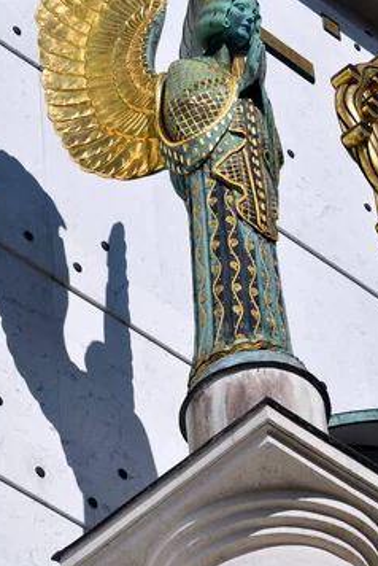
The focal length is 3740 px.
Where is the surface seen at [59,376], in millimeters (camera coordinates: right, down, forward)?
(-396, 284, 11440)

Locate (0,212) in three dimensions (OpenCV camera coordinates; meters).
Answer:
(-0.60, -0.22, 11.84)

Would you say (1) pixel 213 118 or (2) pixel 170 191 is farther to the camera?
(2) pixel 170 191

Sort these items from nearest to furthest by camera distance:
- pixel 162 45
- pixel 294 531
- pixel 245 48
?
pixel 294 531 < pixel 245 48 < pixel 162 45

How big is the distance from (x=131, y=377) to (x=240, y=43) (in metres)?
1.20

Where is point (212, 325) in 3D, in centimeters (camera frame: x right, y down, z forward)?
(6, 12, 1033)

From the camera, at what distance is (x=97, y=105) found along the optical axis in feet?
38.1

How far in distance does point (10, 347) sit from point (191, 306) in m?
1.31

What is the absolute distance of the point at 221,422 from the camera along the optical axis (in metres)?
9.88

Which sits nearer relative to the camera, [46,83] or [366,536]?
[366,536]

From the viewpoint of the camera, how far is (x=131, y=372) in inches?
466

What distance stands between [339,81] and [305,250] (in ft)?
4.95

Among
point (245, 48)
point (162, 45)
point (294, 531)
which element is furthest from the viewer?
point (162, 45)

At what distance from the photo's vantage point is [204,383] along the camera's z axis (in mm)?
10076

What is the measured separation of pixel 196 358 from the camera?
10294 millimetres

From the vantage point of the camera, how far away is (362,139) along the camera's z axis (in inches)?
588

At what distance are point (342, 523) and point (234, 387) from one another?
577 millimetres

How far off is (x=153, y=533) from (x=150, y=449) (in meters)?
1.93

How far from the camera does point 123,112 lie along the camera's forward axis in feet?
37.9

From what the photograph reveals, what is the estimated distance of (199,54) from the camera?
11382 mm

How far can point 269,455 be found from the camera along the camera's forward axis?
9.47 meters

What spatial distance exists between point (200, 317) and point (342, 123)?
183 inches

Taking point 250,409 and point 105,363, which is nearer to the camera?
point 250,409
